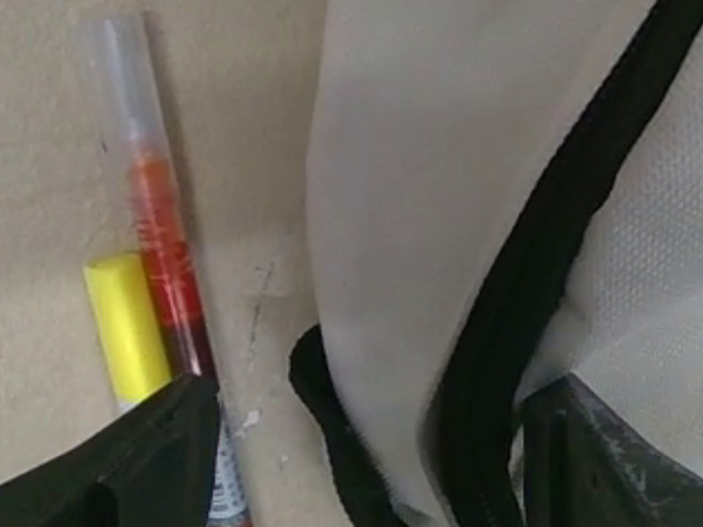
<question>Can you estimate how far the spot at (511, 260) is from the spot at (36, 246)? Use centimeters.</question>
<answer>approximately 11.4 cm</answer>
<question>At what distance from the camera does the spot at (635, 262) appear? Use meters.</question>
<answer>approximately 0.131 m</answer>
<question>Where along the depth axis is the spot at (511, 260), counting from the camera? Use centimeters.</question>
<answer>approximately 13.5 cm</answer>
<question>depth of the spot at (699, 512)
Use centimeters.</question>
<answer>approximately 8.9 cm</answer>
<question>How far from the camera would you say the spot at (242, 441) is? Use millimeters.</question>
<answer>approximately 228 mm</answer>
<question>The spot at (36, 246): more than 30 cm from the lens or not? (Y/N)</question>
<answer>N</answer>
